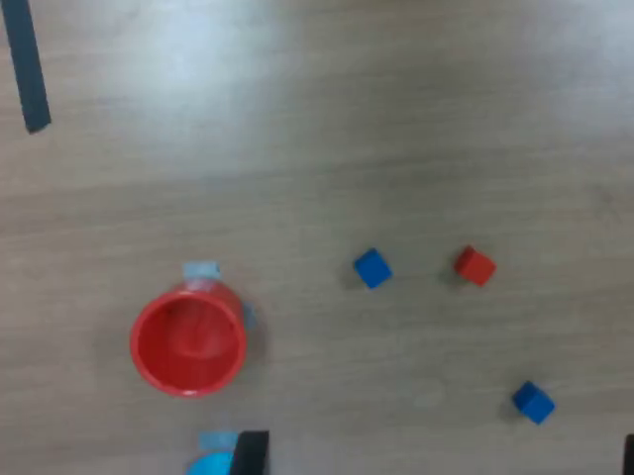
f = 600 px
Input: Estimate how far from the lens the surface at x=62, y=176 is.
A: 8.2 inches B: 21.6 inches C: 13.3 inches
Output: B
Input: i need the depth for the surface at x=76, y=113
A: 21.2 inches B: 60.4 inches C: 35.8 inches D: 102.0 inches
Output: A
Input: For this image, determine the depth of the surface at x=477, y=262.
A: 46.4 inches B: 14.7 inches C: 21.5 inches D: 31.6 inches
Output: C
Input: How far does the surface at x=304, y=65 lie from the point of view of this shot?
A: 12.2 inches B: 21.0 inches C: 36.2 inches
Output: B
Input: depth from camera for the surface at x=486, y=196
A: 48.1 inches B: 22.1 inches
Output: B
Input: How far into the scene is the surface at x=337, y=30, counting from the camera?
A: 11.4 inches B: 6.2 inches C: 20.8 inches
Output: C
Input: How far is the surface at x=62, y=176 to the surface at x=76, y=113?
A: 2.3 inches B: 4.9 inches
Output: A
